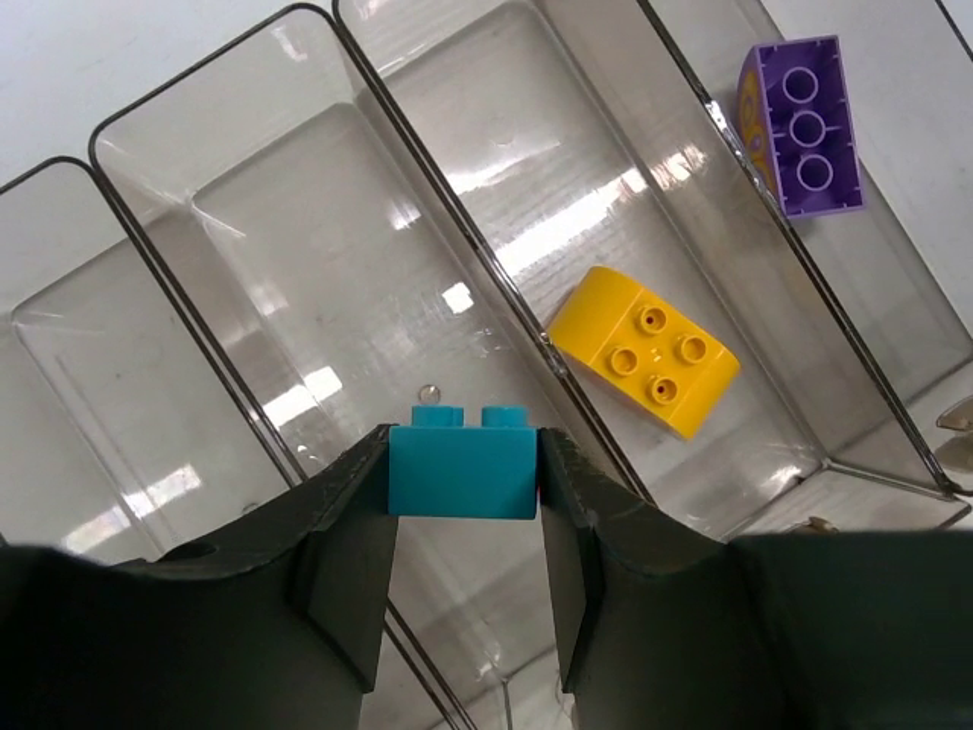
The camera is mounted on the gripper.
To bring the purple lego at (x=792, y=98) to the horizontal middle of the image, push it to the left.
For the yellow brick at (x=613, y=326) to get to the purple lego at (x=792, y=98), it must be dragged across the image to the right.
